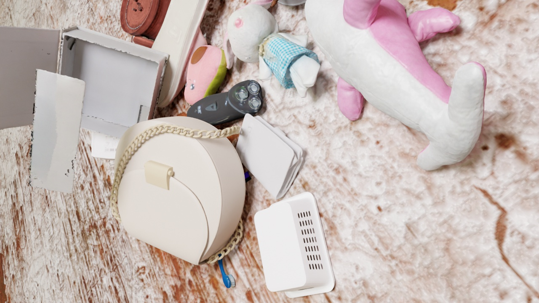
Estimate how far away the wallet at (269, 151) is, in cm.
56.2
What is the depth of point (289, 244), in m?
0.477
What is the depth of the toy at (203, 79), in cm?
65.6
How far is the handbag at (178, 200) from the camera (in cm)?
59.2
